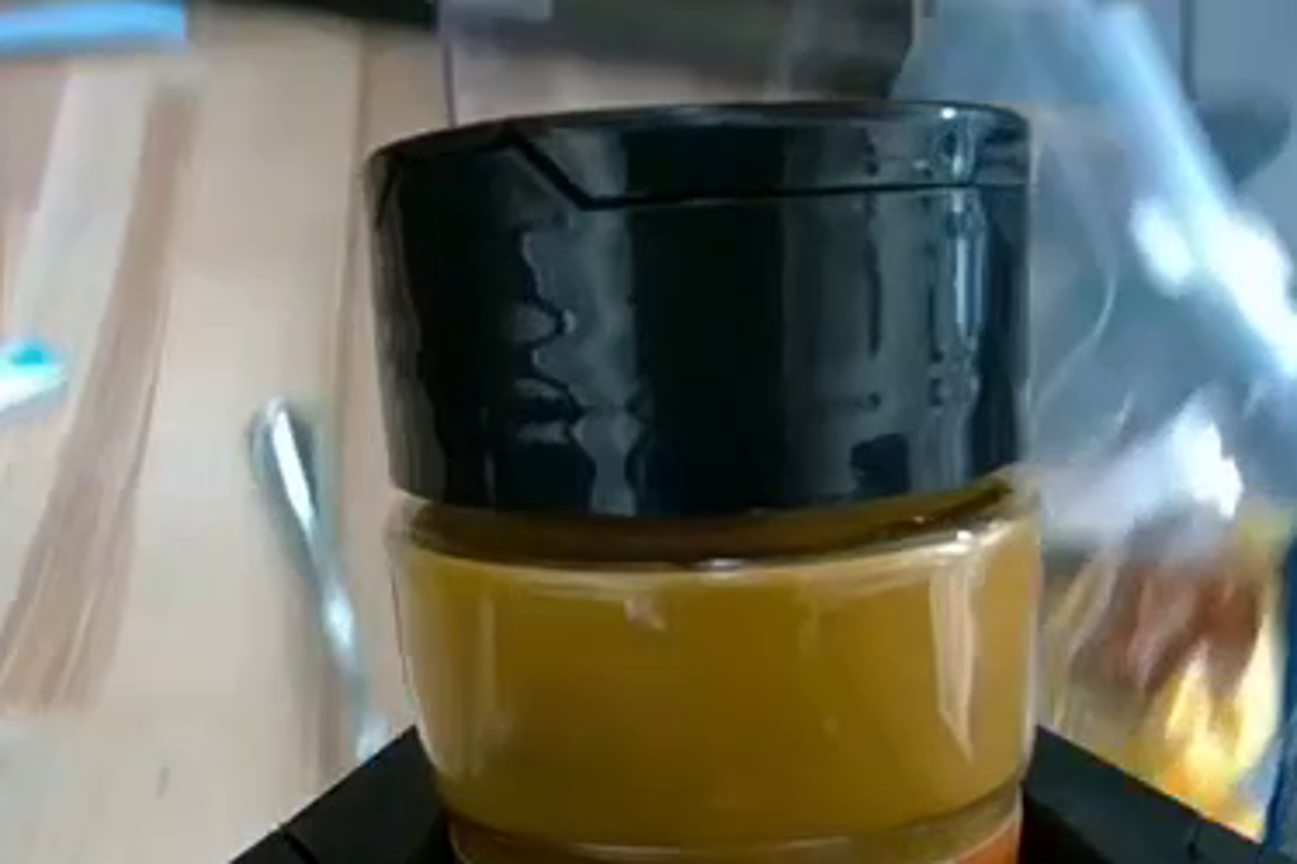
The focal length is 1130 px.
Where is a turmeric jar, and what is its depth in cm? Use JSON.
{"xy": [705, 286], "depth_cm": 5.6}
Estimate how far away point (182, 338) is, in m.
0.347
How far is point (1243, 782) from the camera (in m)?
0.225
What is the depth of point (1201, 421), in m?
0.257
